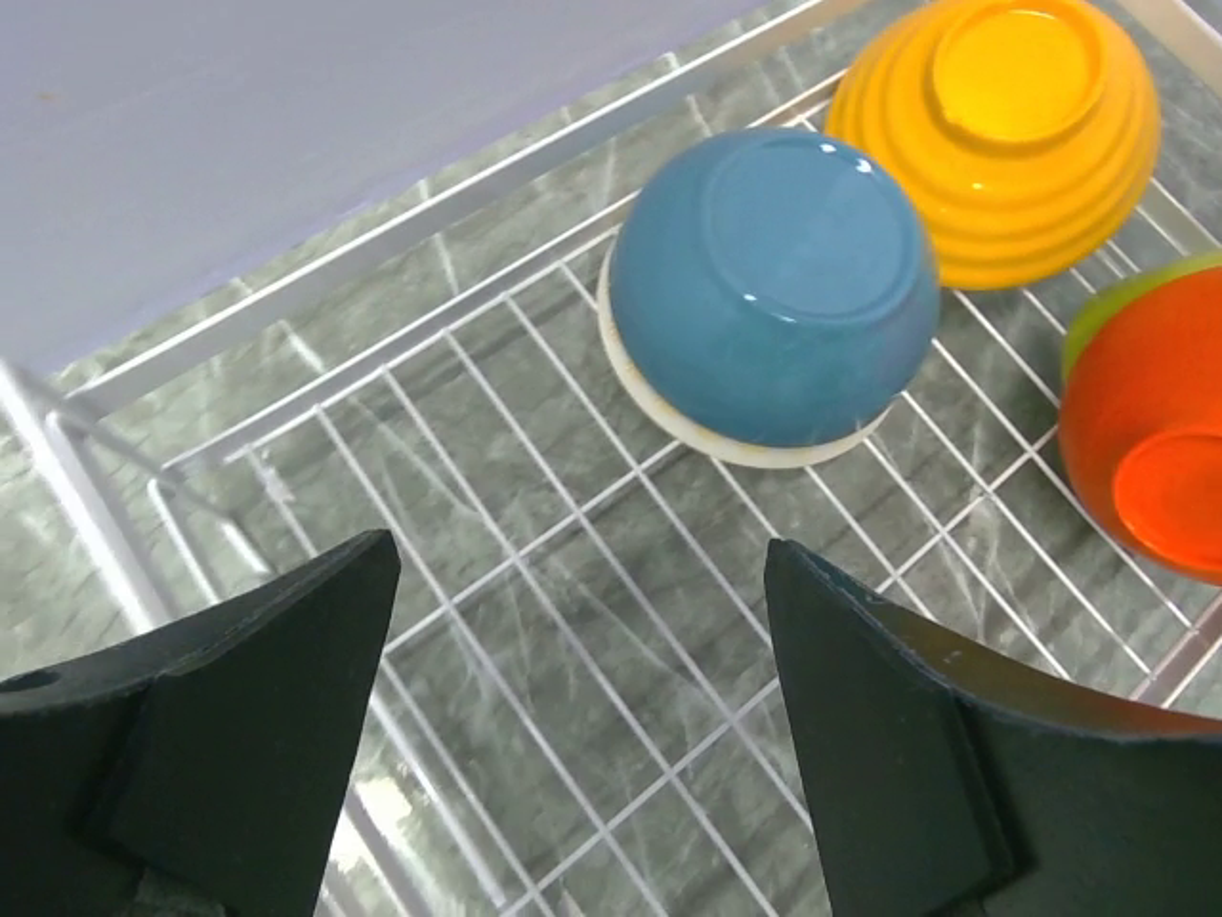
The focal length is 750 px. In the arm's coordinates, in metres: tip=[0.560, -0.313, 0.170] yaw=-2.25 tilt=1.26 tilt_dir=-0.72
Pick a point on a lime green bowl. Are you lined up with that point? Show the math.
Lime green bowl: pixel (1075, 339)
Where the gripper would land if it went straight down: (547, 649)
Gap right in the picture ≈ 0.198 m
Gap up in the picture ≈ 0.116 m
Picture right, in the arm's axes = (cos(yaw), sin(yaw)) = (cos(-2.25), sin(-2.25)) = (-0.628, -0.778)
Picture up, in the arm's axes = (-sin(yaw), cos(yaw)) = (0.778, -0.628)
Move = gap right * picture right + gap up * picture up = 0.198 * (-0.628, -0.778) + 0.116 * (0.778, -0.628) = (-0.034, -0.227) m
New position = tip + move = (0.560, -0.313) + (-0.034, -0.227) = (0.526, -0.540) m
Length of the move = sqrt((-0.034)^2 + (-0.227)^2) = 0.230 m
Lined up (within 0.02 m)? 0.230 >= 0.02, so no
